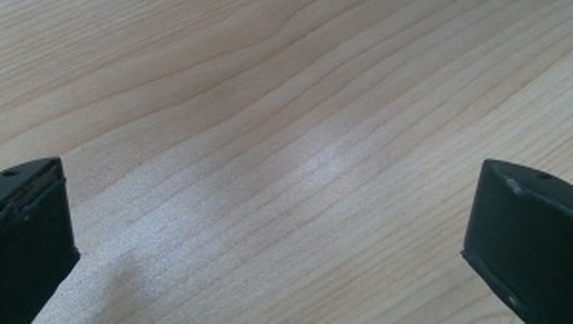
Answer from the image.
distance the spot at [254, 220] and the spot at [533, 67]
I need it in millimetres. Answer: 125
Which is farther away in this picture, the spot at [553, 281] or the spot at [168, 174]? Answer: spot at [168, 174]
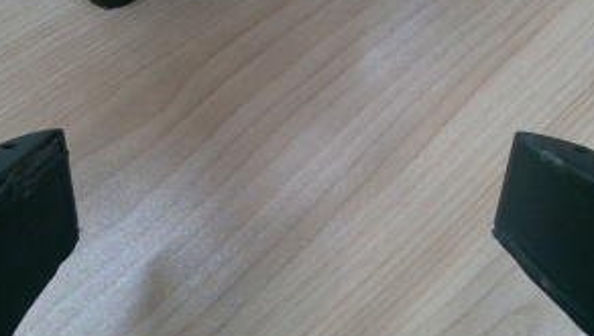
distance the spot at [401, 1] and the spot at [375, 149]
I need it in millimetres. Answer: 67
Which is farther away in this picture, the spot at [375, 149] or the spot at [66, 196]? Answer: spot at [375, 149]
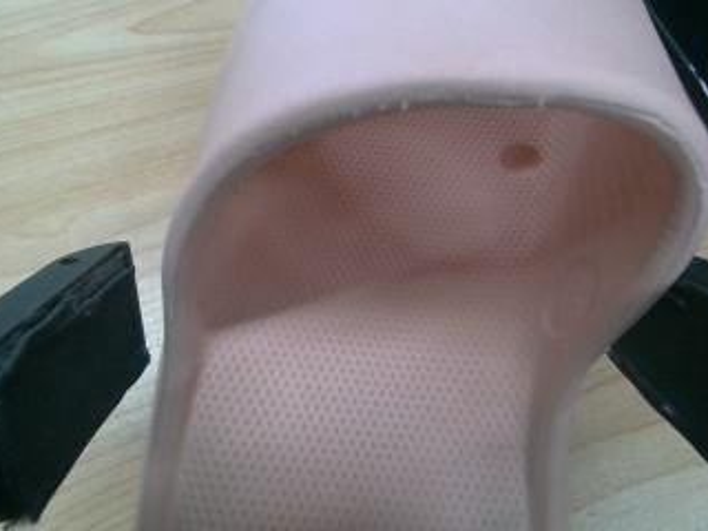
distance the spot at [585, 401] and the spot at [186, 105]
I need it in millimetres. Answer: 145
Which is farther away in this picture, the spot at [186, 105] or the spot at [113, 490]? Answer: spot at [186, 105]
